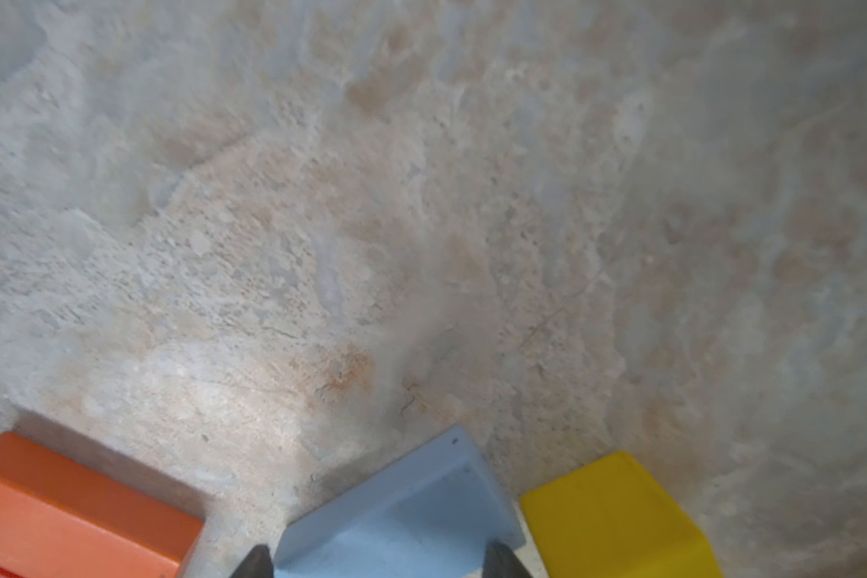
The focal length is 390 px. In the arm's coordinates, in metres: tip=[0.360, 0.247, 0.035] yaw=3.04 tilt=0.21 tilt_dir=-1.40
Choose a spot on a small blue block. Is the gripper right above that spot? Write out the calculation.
Small blue block: pixel (397, 539)
Spot straight below the gripper: (383, 546)
Error right in the picture ~ 0.004 m
Error up in the picture ~ 0.001 m
Picture right, in the arm's axes = (cos(yaw), sin(yaw)) = (cos(3.04), sin(3.04)) = (-0.995, 0.101)
Picture up, in the arm's axes = (-sin(yaw), cos(yaw)) = (-0.101, -0.995)
Move = error right * picture right + error up * picture up = 0.004 * (-0.995, 0.101) + 0.001 * (-0.101, -0.995) = (-0.004, -0.001) m
New position = tip + move = (0.360, 0.247) + (-0.004, -0.001) = (0.356, 0.246) m
Distance to move = sqrt((-0.004)**2 + (-0.001)**2) = 0.004 m
Lined up (within 0.02 m)? 0.004 < 0.02, so yes
